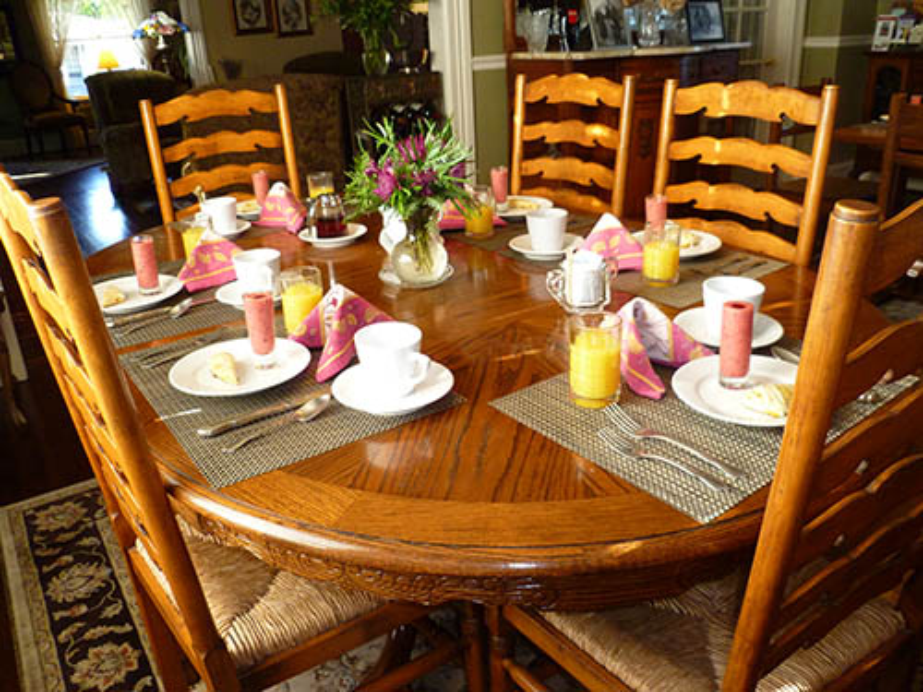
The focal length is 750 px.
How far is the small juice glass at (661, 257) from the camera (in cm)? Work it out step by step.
Opposite edges: (665, 221), (664, 285)
Physical size ≈ 11.5 cm
Apparent size = √((665 − 664)² + (285 − 221)²) = 64 px
Distance = focal length × physical size ÷ apparent size = 750 × 11.5 ÷ 64 = 134.8 cm
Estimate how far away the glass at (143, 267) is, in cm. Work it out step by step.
Opposite edges: (140, 235), (149, 293)
Physical size ≈ 11.4 cm
Apparent size = √((149 − 140)² + (293 − 235)²) = 59 px
Distance = focal length × physical size ÷ apparent size = 750 × 11.4 ÷ 59 = 144.9 cm
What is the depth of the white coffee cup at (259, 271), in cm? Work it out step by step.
Opposite edges: (256, 248), (256, 291)
Physical size ≈ 7.7 cm
Apparent size = 291 − 248 = 43 px
Distance = focal length × physical size ÷ apparent size = 750 × 7.7 ÷ 43 = 134.3 cm
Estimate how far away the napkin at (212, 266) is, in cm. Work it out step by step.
Opposite edges: (208, 231), (208, 289)
Physical size ≈ 12.0 cm
Apparent size = 289 − 231 = 58 px
Distance = focal length × physical size ÷ apparent size = 750 × 12.0 ÷ 58 = 155.2 cm
